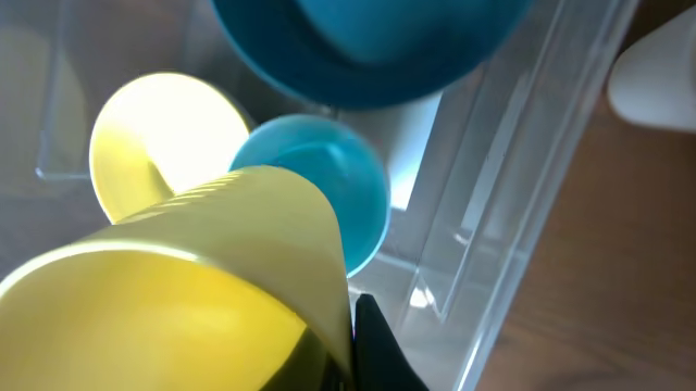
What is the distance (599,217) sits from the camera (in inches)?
10.04

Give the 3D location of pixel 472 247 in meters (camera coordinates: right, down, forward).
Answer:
(0.098, 0.041, 0.272)

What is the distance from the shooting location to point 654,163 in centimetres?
24.5

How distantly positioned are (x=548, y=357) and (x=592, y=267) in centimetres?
7.9

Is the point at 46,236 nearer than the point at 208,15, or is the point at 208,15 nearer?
the point at 208,15

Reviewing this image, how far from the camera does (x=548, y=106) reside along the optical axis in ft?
0.820

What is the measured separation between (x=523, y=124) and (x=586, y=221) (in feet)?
0.279

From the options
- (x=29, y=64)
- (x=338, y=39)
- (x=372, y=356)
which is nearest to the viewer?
(x=372, y=356)

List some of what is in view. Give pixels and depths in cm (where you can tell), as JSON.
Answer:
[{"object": "yellow cup", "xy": [185, 293]}, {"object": "light blue cup", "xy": [358, 198]}, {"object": "container wall", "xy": [512, 185], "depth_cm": 26.1}, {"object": "white cup", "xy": [657, 70]}]

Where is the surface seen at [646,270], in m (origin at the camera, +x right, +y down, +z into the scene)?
(0.220, 0.056, 0.255)

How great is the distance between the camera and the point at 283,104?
0.278m

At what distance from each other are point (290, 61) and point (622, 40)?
0.224 meters

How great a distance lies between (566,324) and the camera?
270mm

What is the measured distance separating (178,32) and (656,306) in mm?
423

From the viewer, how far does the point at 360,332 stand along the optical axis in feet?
0.243

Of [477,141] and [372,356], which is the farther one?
[477,141]

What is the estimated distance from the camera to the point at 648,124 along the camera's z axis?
0.240 m

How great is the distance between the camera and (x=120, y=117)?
235mm
